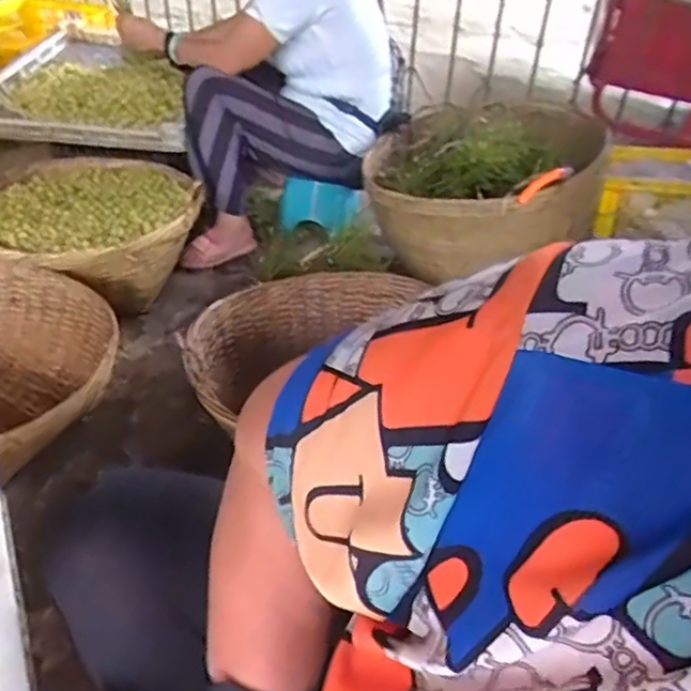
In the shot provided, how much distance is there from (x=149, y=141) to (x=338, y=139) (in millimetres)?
471

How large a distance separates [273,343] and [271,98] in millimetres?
709

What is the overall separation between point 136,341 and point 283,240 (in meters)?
0.50

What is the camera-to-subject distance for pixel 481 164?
138.5 cm

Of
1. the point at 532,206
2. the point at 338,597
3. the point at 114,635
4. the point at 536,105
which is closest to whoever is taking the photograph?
the point at 338,597

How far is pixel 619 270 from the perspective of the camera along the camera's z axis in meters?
0.21

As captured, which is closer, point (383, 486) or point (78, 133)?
point (383, 486)

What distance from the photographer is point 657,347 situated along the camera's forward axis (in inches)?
7.45

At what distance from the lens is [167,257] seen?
144.5 cm

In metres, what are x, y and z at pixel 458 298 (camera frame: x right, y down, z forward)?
(0.043, -0.018, 0.247)

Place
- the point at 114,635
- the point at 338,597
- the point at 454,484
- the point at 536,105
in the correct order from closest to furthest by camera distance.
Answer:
the point at 454,484 → the point at 338,597 → the point at 114,635 → the point at 536,105

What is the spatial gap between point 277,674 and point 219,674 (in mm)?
32

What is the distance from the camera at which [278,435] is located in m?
0.35

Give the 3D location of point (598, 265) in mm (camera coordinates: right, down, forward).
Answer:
(83, -26, 215)

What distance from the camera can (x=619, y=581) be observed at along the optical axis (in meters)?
0.19

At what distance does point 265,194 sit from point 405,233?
89.1 cm

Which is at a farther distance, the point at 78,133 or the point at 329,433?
the point at 78,133

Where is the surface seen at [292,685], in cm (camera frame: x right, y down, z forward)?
(-2.9, 18.5, 35.4)

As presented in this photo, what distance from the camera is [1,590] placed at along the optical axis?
1.747 ft

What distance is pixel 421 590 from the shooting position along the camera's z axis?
0.26 metres

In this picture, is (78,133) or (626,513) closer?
(626,513)

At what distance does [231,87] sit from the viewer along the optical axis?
1565mm

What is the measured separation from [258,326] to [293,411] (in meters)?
0.90
